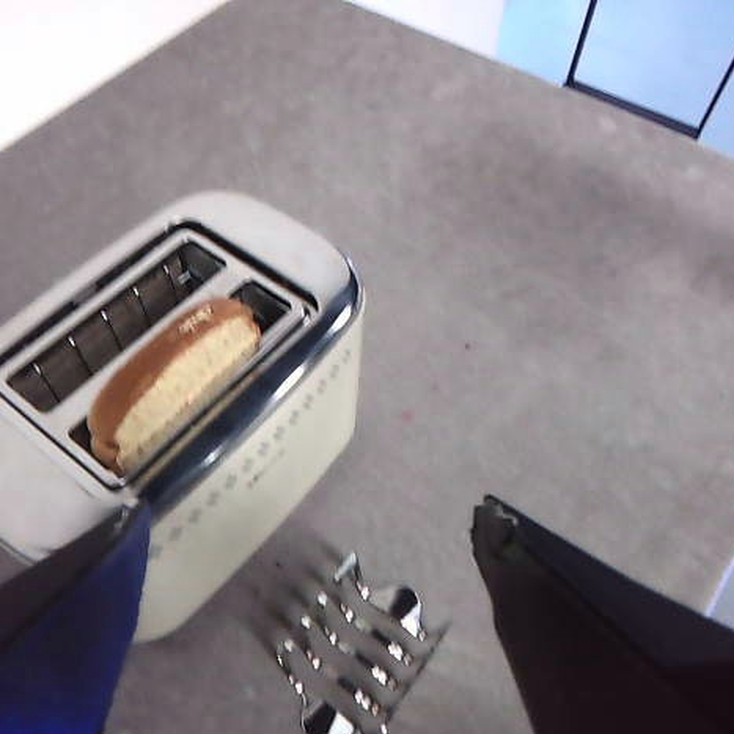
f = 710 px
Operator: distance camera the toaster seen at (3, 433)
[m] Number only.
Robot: 0.376
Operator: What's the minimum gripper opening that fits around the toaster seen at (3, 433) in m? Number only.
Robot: 0.250
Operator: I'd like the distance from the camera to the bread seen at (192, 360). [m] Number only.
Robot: 0.355
